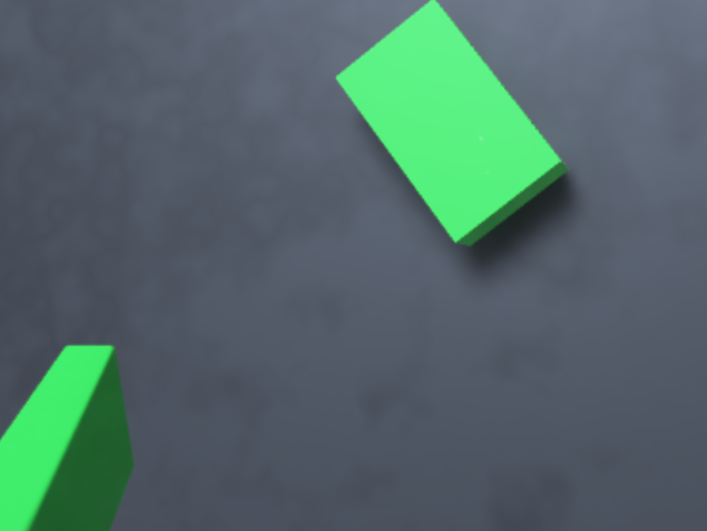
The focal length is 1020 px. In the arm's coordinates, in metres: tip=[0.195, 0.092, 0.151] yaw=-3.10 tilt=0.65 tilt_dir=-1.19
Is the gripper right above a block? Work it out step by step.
Block: at (451, 125)
Spot straight below the gripper: (604, 358)
Offset right in the picture ≈ -0.028 m
Offset up in the picture ≈ 0.047 m
Picture right, in the arm's axes = (cos(yaw), sin(yaw)) = (cos(-3.10), sin(-3.10)) = (-0.999, -0.042)
Picture up, in the arm's axes = (-sin(yaw), cos(yaw)) = (0.042, -0.999)
Move = offset right × picture right + offset up × picture up = -0.028 × (-0.999, -0.042) + 0.047 × (0.042, -0.999) = (0.030, -0.046) m
Target = tip + move = (0.195, 0.092) + (0.030, -0.046) = (0.225, 0.046) m
Distance to move = √(0.030² + (-0.046)²) = 0.055 m
Lined up (within 0.02 m)? 0.055 ≥ 0.02, so no
